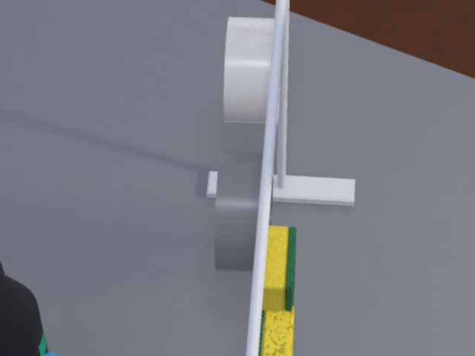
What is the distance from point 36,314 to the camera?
1.48 metres

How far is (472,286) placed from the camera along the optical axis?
5.616 feet

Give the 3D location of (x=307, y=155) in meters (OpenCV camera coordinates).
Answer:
(0.078, -0.025, 1.811)

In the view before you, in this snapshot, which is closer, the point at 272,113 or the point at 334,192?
the point at 272,113

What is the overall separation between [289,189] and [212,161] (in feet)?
0.32

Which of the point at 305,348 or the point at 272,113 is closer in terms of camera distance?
the point at 272,113

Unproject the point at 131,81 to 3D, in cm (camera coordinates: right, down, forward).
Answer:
(-12.1, -11.1, 187.4)

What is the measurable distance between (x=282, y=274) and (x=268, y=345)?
5.8cm

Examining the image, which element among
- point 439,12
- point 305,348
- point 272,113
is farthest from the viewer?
point 439,12

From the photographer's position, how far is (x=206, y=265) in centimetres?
173.1

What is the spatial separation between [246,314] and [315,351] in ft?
0.27

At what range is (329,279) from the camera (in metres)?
1.72

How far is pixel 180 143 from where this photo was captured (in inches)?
71.75

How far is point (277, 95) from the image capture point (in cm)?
137.5

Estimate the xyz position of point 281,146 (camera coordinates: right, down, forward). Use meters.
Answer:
(0.046, -0.033, 1.707)

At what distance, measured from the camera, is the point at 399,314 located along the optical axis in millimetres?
1694

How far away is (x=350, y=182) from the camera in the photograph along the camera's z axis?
5.824ft

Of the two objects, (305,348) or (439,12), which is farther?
(439,12)

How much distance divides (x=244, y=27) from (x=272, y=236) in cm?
24.2

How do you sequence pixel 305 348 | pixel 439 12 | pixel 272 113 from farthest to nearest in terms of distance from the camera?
1. pixel 439 12
2. pixel 305 348
3. pixel 272 113

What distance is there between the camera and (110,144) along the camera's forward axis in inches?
71.77

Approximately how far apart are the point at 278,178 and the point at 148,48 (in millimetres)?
256

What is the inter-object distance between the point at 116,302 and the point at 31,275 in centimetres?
9.8
